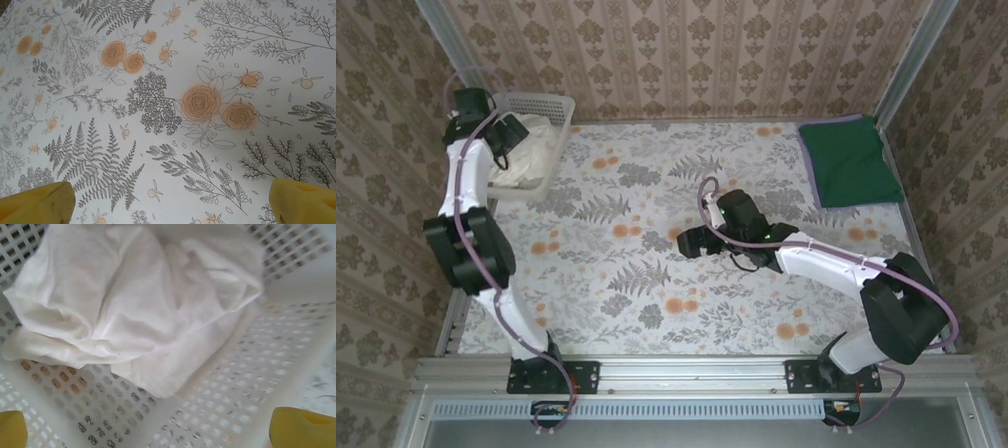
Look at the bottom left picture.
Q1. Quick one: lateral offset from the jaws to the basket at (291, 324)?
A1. Right by 14.8cm.

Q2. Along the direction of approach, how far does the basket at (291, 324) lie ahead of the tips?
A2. Approximately 17.1cm.

